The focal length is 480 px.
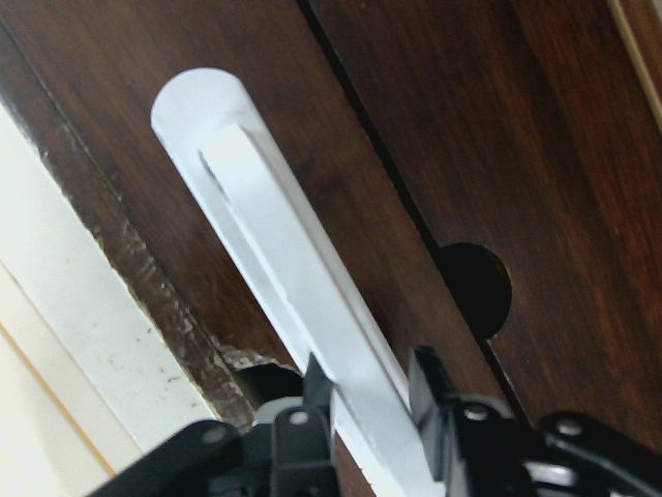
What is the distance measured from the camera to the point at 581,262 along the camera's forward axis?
180mm

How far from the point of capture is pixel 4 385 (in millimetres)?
153

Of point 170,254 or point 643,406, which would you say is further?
point 643,406

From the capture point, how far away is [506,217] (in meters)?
0.173

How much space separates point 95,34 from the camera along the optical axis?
0.471 feet

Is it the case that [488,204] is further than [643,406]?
No

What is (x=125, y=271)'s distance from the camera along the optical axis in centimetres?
15.2

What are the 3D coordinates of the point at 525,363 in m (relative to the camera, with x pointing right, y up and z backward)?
(0.070, -0.044, -0.181)

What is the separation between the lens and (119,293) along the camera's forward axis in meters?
0.155

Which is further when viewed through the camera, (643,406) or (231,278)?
(643,406)

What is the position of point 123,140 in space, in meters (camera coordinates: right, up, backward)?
(-0.066, 0.033, -0.149)

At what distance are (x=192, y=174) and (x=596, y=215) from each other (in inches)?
5.63

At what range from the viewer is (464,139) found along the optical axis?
0.547ft

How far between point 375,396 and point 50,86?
0.132 metres

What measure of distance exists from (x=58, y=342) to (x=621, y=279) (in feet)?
0.655

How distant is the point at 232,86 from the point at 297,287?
60 millimetres

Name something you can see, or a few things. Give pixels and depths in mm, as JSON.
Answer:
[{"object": "long white handle", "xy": [294, 275], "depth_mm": 134}]

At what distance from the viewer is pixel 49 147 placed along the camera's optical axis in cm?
14.5
